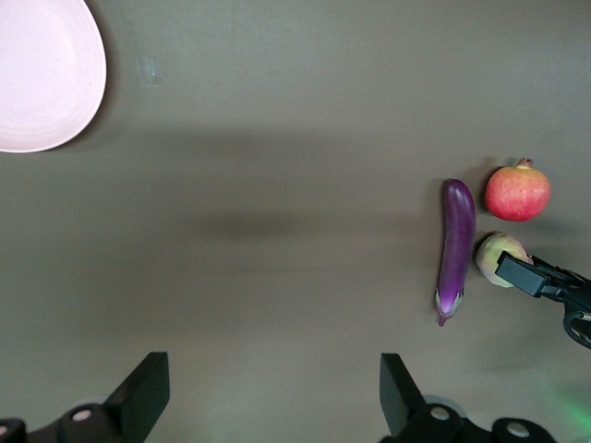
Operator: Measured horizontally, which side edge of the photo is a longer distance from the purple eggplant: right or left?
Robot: left
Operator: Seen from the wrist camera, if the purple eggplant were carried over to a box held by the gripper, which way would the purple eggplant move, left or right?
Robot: left
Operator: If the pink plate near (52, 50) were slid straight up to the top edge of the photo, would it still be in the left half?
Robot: yes
